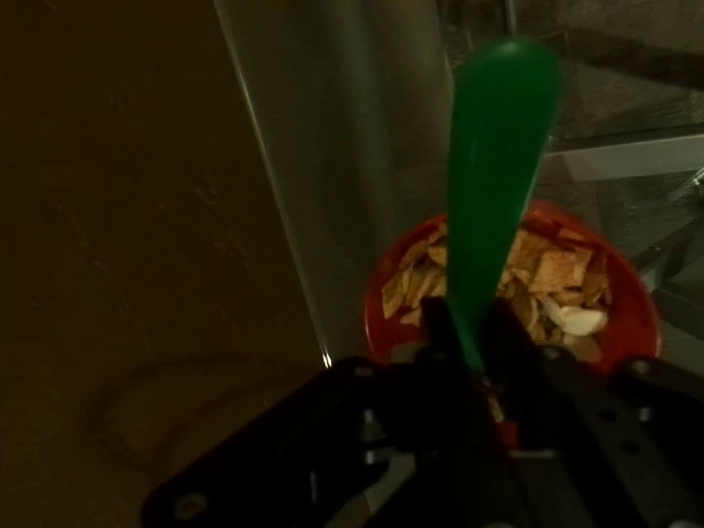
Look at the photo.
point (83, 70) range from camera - 0.29 metres.
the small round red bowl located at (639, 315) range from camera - 0.21 metres.
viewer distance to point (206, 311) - 0.33 metres.
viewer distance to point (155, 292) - 0.31 metres.
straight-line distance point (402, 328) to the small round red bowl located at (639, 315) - 0.10 metres.
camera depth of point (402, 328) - 0.26 metres.
